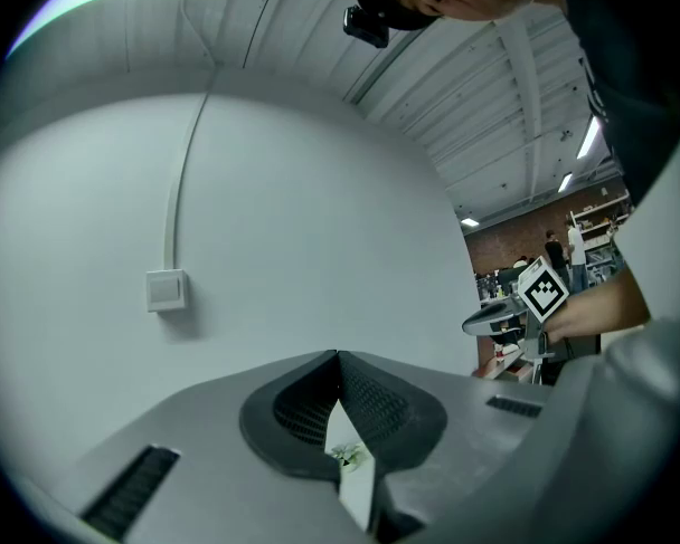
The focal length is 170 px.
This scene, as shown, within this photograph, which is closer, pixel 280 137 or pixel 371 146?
pixel 280 137

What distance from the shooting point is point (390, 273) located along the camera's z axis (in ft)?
2.323

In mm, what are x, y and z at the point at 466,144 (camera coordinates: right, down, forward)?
(1660, -1655, 1566)

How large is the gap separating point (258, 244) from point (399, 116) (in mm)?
1767

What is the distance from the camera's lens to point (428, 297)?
0.839 metres

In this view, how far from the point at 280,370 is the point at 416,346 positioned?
0.785 m

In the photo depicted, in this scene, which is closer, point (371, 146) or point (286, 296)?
point (286, 296)

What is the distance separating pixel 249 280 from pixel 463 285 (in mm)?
1452

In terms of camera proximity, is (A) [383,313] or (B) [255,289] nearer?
(B) [255,289]

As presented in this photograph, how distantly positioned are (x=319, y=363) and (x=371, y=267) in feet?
1.914

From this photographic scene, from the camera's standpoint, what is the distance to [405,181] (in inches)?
40.62

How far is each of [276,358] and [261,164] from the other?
62.0cm

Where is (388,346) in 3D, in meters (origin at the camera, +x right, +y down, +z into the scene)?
(0.188, 0.290, 0.610)

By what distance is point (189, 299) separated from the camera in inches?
12.66

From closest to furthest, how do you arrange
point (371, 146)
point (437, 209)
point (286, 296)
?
point (286, 296)
point (371, 146)
point (437, 209)

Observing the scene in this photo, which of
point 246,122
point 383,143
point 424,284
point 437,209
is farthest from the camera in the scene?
point 437,209

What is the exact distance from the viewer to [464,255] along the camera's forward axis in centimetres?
135.7

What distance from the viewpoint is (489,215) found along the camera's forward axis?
4.380 meters

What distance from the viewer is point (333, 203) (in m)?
0.630

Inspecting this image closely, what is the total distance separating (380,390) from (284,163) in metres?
0.705

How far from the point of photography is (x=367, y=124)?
1.017 meters

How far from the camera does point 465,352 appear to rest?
100.4 cm

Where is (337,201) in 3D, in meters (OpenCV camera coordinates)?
(-0.011, -0.282, 0.642)
